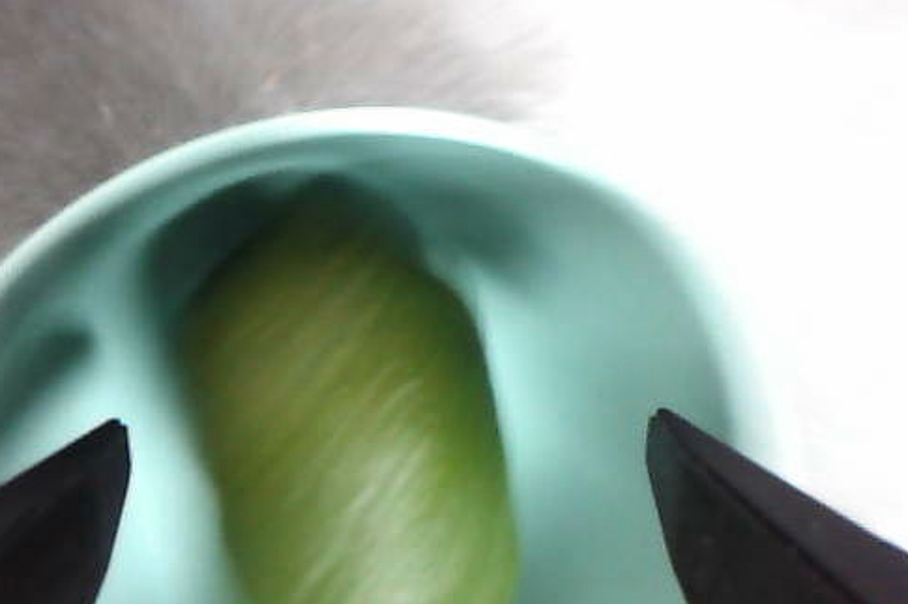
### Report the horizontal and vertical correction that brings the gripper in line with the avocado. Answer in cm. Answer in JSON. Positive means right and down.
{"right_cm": -0.7, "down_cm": 0.0}

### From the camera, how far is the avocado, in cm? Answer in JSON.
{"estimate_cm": 12.1}

